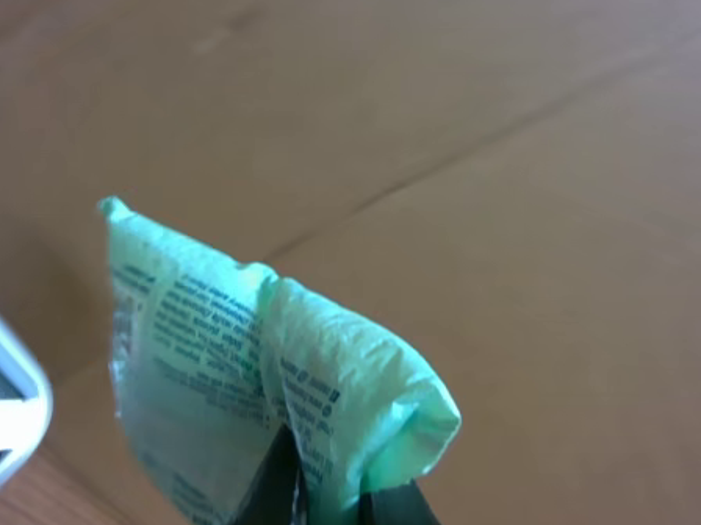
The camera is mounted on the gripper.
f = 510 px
i need the depth for the point at column 307, row 150
Report lengths in m. Answer in JSON.
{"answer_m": 0.232}
Tell me how far it is between the point at column 188, row 361 and the point at column 529, row 227. Report lengths in m. Answer in JSON.
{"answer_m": 0.194}
Depth of the point at column 529, row 227 from the viewer? Report lengths in m. Answer in JSON.
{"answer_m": 0.251}
